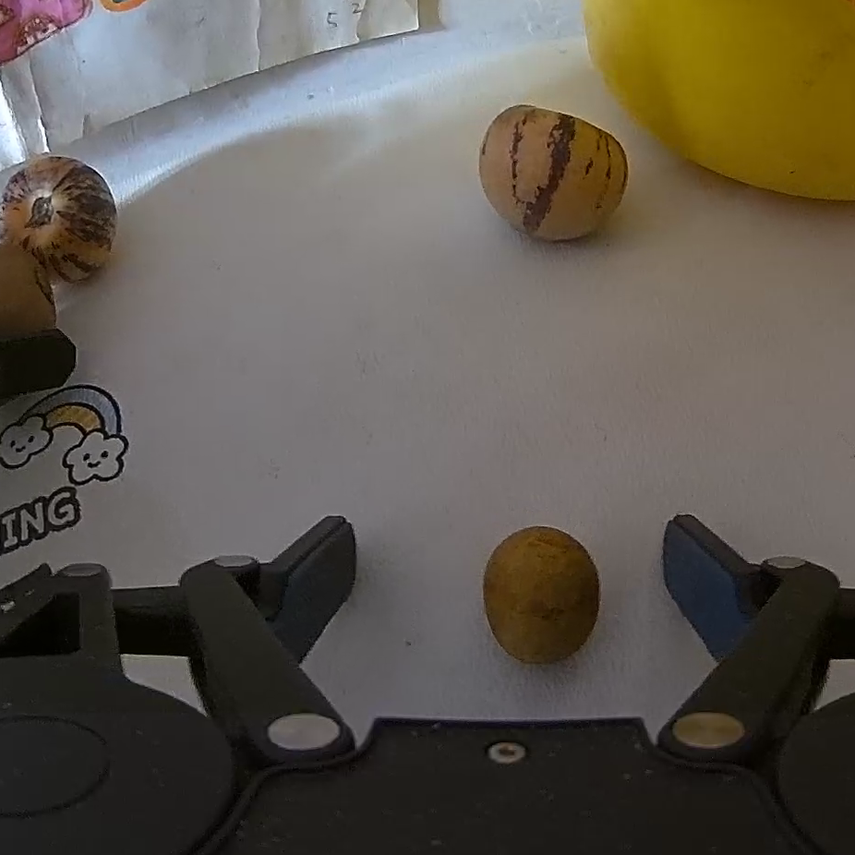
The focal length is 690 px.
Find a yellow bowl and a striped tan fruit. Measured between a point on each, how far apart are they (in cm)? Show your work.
Yellow bowl: at (758, 74), depth ≈ 18.7 cm
Striped tan fruit: at (553, 174), depth ≈ 20.5 cm
Difference across the image ≈ 6.9 cm
Depth difference = 20.5 − 18.7 = 1.8 cm
Distance = √(difference across the image² + depth difference²) = √(6.9² + 1.8²) = 7.1 cm
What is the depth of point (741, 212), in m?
0.241
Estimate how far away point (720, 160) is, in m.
0.232
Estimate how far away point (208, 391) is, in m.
0.200
